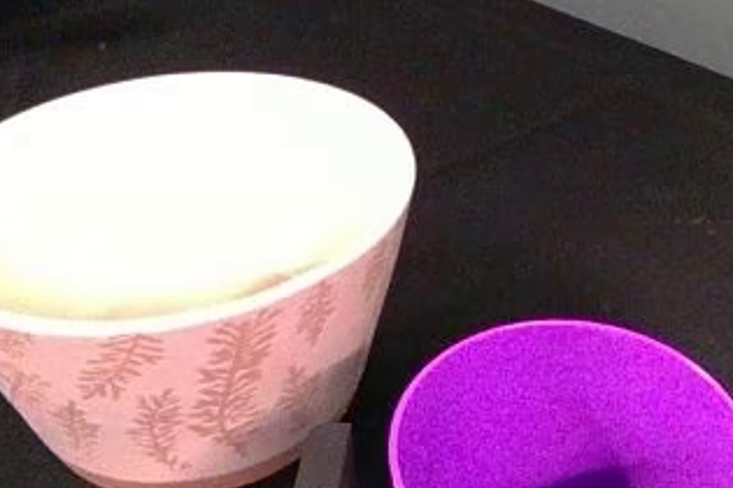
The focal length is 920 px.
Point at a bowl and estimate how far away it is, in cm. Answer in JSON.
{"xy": [198, 368], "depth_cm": 20.4}
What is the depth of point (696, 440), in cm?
15.7
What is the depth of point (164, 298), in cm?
30.9
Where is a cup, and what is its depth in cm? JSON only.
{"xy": [571, 449], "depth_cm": 17.0}
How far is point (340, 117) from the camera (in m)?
0.29
